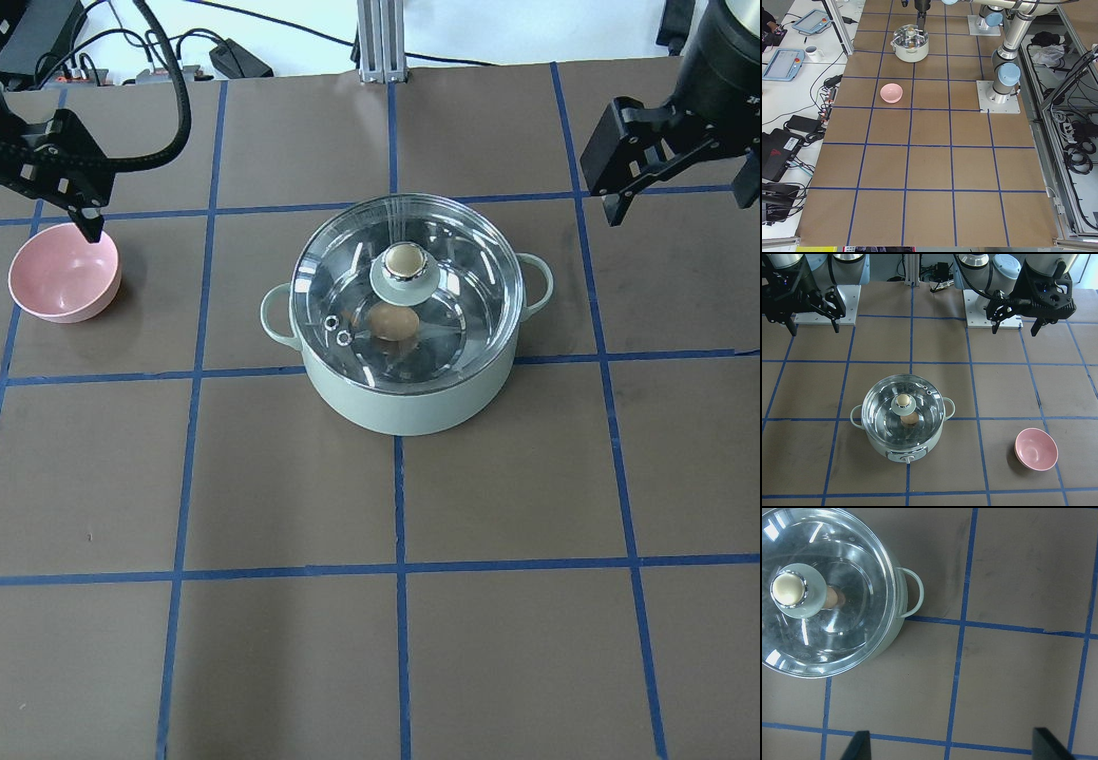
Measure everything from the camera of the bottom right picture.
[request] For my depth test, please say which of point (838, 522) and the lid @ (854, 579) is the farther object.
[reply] the lid @ (854, 579)
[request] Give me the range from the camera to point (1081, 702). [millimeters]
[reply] 505 millimeters
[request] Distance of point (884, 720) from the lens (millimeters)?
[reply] 515 millimeters
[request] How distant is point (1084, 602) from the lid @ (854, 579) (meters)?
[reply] 0.422 meters
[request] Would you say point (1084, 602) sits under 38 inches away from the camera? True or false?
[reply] true
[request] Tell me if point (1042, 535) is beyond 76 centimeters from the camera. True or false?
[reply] false
